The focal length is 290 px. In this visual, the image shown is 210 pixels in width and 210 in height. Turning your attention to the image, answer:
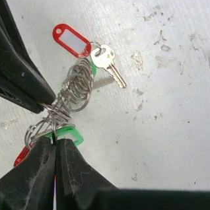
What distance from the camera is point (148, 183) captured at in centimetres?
32.9

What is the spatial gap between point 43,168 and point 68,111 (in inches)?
8.99

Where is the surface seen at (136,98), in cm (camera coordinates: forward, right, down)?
(32.7, 3.4, -0.8)

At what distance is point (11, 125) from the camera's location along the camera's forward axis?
31.7 cm

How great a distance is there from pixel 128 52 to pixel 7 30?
191 millimetres

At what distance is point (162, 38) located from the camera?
32.8 cm

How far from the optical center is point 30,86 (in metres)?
0.137

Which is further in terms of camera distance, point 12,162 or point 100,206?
point 12,162

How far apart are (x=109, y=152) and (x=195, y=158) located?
0.304 ft

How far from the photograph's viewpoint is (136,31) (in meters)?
0.326

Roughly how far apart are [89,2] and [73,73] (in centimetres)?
8.2

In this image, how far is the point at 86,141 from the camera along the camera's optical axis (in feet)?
1.062

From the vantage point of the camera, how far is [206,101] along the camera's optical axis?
1.089 feet

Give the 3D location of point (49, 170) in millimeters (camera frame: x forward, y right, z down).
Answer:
(96, -19, 22)

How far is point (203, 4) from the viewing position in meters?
0.330

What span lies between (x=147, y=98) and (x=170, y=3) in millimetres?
106

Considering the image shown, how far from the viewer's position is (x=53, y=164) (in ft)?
0.340

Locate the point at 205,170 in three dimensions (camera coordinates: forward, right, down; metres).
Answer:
(0.332, 0.108, 0.072)

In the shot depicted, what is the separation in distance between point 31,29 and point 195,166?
0.781 feet

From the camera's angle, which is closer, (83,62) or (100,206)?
(100,206)
